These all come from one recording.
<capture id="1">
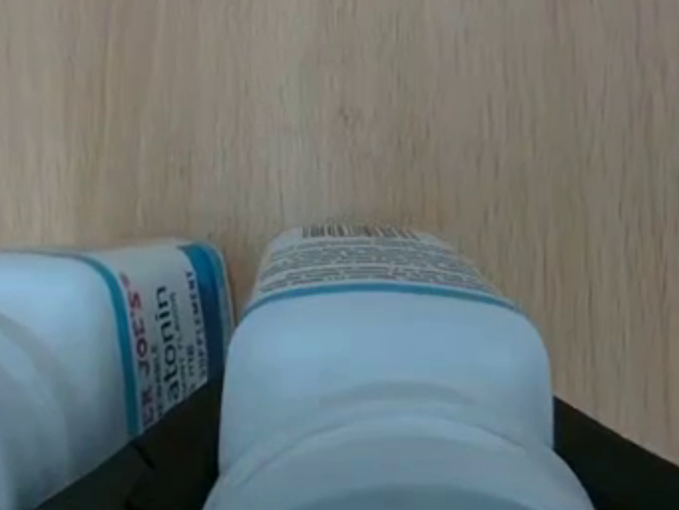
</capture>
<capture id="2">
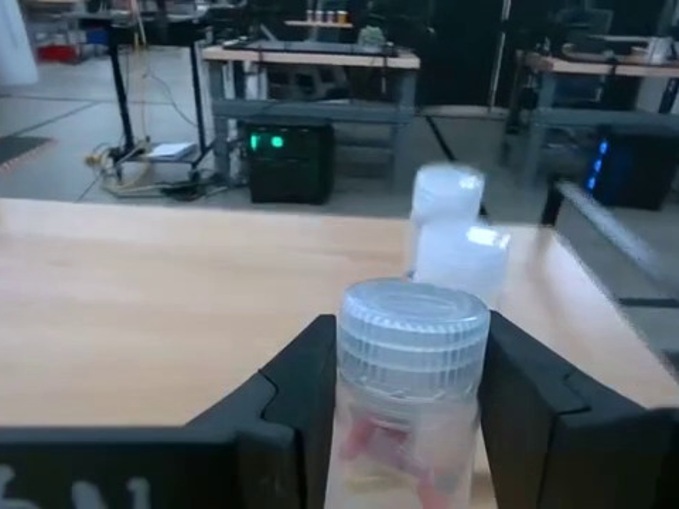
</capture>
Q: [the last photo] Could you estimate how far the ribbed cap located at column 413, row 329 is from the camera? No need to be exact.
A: roughly 0.09 m
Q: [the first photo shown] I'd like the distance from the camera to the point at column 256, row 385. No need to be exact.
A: roughly 0.07 m
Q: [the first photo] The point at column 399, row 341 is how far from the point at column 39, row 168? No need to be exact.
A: roughly 0.12 m
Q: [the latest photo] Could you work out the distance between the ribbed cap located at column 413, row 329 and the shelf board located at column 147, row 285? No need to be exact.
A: roughly 0.20 m
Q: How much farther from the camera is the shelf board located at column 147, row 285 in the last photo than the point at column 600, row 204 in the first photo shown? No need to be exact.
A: 0.11 m
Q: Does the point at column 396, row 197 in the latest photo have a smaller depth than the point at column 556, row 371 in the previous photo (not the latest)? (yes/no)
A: no
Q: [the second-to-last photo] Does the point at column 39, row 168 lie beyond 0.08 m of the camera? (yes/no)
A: yes
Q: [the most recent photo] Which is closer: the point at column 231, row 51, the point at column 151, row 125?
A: the point at column 231, row 51
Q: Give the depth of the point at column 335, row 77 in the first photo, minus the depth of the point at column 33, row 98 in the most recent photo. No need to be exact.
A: -4.57 m
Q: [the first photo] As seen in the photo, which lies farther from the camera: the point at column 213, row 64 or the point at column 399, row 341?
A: the point at column 213, row 64
